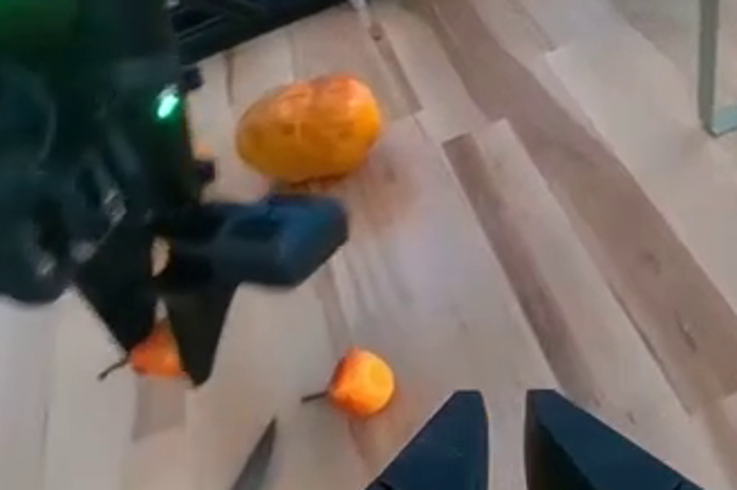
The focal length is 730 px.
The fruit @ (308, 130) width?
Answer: 59mm.
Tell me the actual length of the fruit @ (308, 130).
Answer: 90mm.
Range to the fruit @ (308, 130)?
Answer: 427mm.
